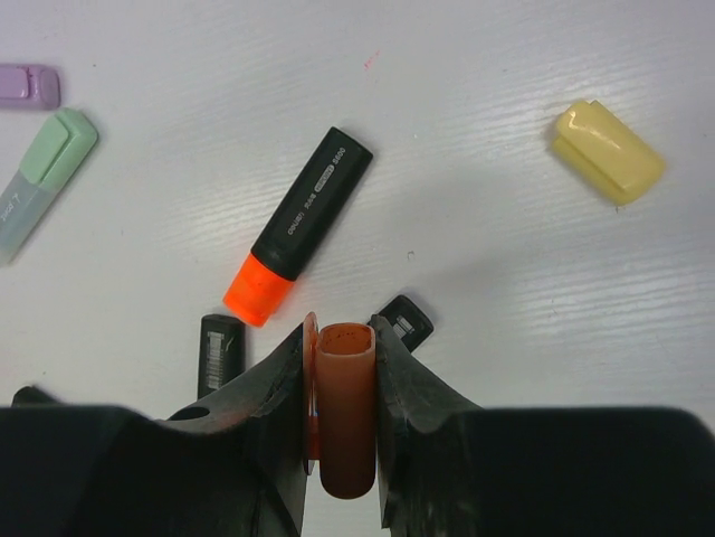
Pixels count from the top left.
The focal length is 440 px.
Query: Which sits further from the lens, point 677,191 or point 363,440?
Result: point 677,191
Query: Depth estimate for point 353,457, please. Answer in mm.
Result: 108
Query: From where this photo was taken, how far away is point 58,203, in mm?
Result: 256
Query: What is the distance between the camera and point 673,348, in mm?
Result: 194
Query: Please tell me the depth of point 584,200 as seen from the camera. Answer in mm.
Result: 191
